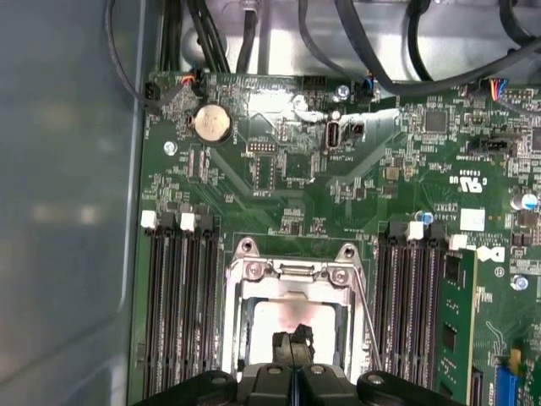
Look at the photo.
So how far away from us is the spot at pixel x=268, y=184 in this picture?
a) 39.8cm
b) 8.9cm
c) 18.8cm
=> c
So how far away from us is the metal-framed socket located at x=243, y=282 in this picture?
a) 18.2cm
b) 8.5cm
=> a
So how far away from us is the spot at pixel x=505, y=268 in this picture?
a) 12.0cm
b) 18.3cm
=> b
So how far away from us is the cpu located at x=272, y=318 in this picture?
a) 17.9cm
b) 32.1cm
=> a
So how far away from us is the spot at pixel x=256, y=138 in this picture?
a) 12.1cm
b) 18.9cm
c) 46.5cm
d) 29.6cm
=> b
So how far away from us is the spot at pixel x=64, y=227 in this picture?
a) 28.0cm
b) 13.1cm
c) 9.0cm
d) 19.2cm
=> b
